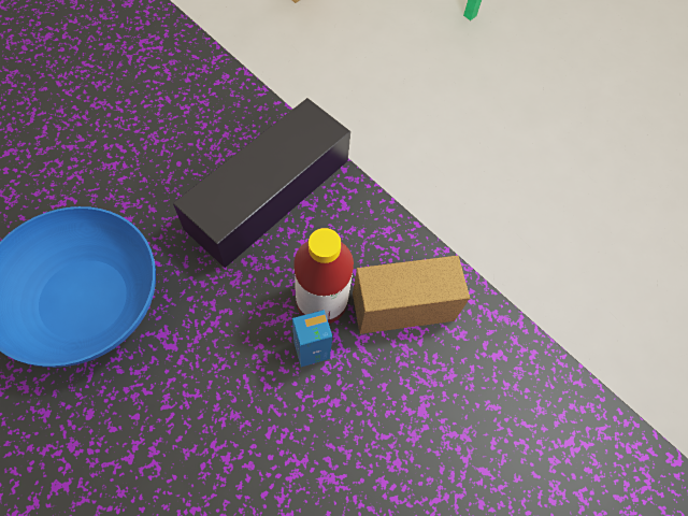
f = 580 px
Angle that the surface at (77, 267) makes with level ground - 2°
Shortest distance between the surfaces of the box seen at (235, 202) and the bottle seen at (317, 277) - 80 millimeters
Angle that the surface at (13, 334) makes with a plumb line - 44°
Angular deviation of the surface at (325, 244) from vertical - 90°
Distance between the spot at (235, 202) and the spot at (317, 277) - 153 millimeters
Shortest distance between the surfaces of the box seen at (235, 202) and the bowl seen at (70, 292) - 46 millimeters
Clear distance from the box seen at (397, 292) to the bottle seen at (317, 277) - 7 millimeters
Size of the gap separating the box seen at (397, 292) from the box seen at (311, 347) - 40 millimeters
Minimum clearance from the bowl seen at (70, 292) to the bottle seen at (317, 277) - 147 millimeters
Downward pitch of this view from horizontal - 64°
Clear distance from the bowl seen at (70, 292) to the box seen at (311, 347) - 151 millimeters
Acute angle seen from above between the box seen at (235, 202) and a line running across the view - 47°
